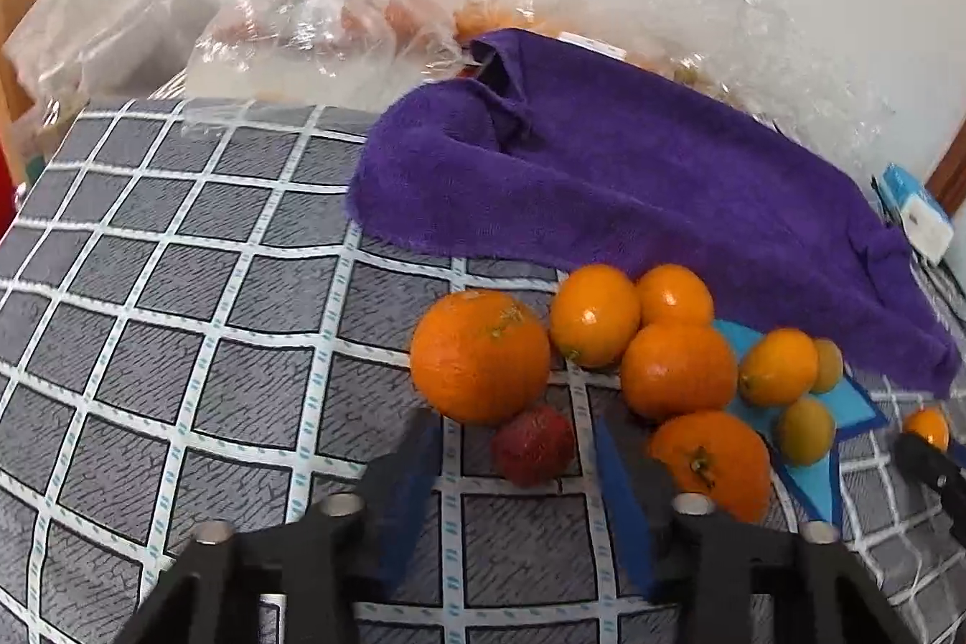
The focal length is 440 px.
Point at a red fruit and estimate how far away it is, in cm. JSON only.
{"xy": [532, 446], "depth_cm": 11.3}
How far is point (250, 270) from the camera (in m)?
0.14
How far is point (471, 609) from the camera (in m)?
0.09
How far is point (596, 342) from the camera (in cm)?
14.0
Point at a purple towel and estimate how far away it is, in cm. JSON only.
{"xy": [573, 158], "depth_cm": 22.9}
